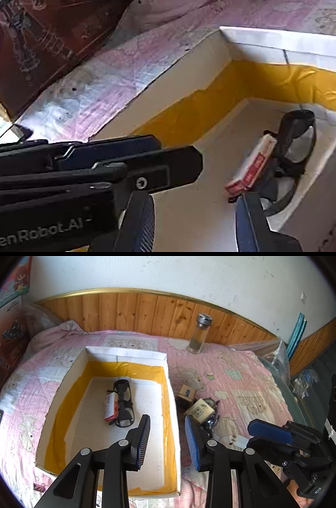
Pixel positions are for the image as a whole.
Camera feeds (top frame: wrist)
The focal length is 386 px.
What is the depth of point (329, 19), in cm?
62.6
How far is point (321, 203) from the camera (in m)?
0.253
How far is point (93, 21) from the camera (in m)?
0.928
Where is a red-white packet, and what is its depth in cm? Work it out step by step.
Pixel: (252, 163)
Edge pixels: (229, 199), (274, 138)
Apparent size = sqrt((274 - 229)^2 + (199 - 138)^2) = 76 px
True size: about 8.3 cm
Depth = focal length * true size / apparent size = 386 * 8.3 / 76 = 42.2 cm
